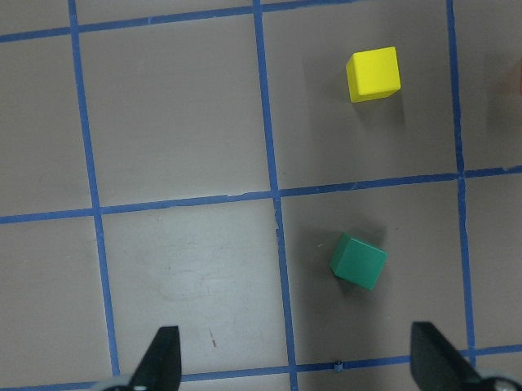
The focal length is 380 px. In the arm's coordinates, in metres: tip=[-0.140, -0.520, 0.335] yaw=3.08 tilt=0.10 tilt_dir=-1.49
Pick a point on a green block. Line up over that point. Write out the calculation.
Green block: pixel (357, 261)
Where the gripper would land: (278, 236)
Error right in the image: about 0.094 m
Error up in the image: about -0.026 m
Image right, in the arm's axes = (cos(yaw), sin(yaw)) = (cos(3.08), sin(3.08)) = (-0.998, 0.062)
Image up, in the arm's axes = (-sin(yaw), cos(yaw)) = (-0.062, -0.998)
Move = error right * image right + error up * image up = 0.094 * (-0.998, 0.062) + (-0.026) * (-0.062, -0.998) = (-0.092, 0.032) m
New position = tip + move = (-0.140, -0.520) + (-0.092, 0.032) = (-0.232, -0.488) m
Distance to move = sqrt((-0.092)^2 + 0.032^2) = 0.097 m
Lined up before the move (within 0.02 m)? 0.097 >= 0.02, so no
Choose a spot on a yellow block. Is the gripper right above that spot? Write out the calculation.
Yellow block: pixel (372, 69)
Where the gripper would land: (278, 236)
Error right in the image: about 0.112 m
Error up in the image: about 0.200 m
Image right, in the arm's axes = (cos(yaw), sin(yaw)) = (cos(3.08), sin(3.08)) = (-0.998, 0.062)
Image up, in the arm's axes = (-sin(yaw), cos(yaw)) = (-0.062, -0.998)
Move = error right * image right + error up * image up = 0.112 * (-0.998, 0.062) + 0.200 * (-0.062, -0.998) = (-0.124, -0.193) m
New position = tip + move = (-0.140, -0.520) + (-0.124, -0.193) = (-0.264, -0.713) m
Distance to move = sqrt((-0.124)^2 + (-0.193)^2) = 0.229 m
Lined up (within 0.02 m)? 0.229 >= 0.02, so no
